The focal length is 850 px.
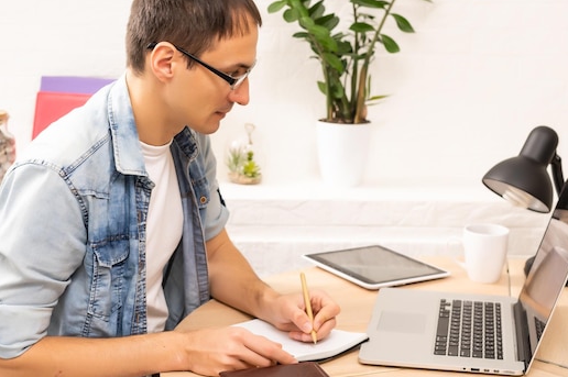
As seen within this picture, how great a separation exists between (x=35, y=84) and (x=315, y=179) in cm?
98

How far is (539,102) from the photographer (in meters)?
2.89

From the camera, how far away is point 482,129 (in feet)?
9.56

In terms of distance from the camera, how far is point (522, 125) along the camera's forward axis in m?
2.91

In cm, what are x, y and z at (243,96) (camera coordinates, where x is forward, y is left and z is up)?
(154, 7, 17)

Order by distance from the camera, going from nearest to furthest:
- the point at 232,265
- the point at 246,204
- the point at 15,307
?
the point at 15,307, the point at 232,265, the point at 246,204

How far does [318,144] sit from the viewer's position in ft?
9.16

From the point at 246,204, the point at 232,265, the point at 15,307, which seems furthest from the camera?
the point at 246,204

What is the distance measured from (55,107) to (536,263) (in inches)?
62.3

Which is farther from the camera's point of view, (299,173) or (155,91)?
(299,173)

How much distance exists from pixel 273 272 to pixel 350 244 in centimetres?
25

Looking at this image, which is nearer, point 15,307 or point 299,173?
point 15,307

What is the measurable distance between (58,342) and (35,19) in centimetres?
165

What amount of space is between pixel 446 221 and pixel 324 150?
1.47ft

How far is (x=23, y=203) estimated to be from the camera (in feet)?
4.43

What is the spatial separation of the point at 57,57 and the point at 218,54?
4.80 feet

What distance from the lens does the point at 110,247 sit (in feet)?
4.80

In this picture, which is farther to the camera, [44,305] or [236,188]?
[236,188]

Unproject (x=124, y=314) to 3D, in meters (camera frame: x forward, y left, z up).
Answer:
(1.51, 0.28, -0.22)

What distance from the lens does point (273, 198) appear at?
2635mm

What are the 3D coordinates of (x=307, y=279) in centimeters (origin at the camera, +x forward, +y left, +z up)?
(185, -5, -20)

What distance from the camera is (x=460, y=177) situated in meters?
2.94

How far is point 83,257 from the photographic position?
1437 millimetres
